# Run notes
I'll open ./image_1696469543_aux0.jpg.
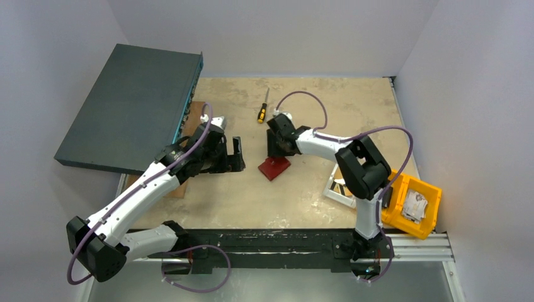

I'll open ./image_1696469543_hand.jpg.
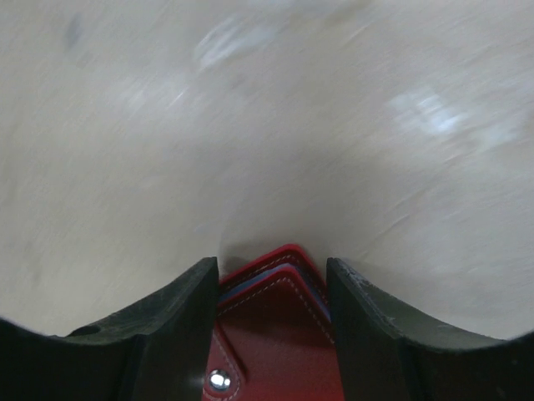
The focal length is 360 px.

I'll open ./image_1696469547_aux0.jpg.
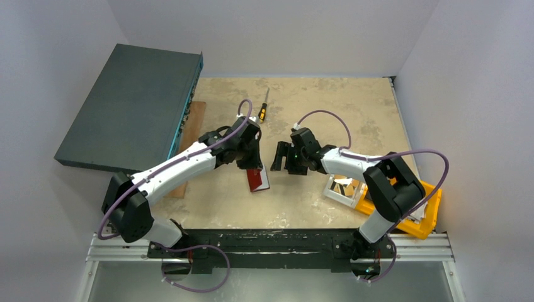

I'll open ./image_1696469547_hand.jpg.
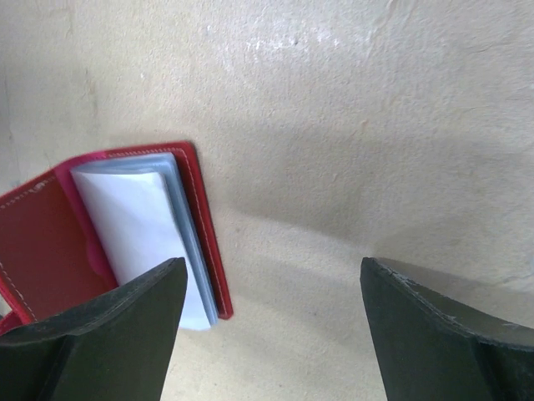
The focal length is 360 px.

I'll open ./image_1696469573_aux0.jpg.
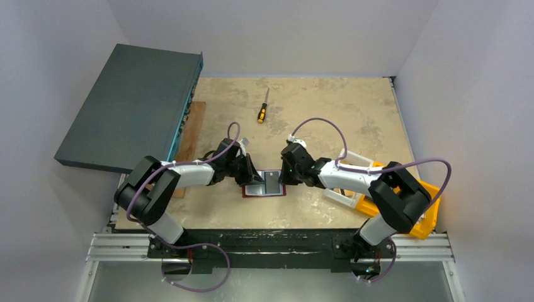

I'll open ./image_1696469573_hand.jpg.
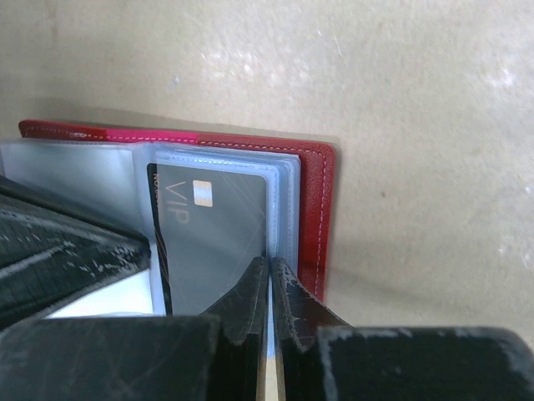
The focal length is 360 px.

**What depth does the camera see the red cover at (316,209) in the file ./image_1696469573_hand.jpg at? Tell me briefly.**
Somewhere near 15 cm.

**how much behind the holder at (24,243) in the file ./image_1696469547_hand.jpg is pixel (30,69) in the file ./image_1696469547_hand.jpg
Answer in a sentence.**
My estimate is 6 cm.

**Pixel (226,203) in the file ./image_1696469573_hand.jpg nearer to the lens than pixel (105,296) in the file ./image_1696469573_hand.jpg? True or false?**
true

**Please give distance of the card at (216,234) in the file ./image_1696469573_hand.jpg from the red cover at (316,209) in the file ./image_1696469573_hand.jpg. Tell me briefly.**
roughly 4 cm

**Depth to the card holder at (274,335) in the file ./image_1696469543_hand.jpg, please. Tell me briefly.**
14 cm.

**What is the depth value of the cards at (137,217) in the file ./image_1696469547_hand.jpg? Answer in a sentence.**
The cards at (137,217) in the file ./image_1696469547_hand.jpg sits about 18 cm away.

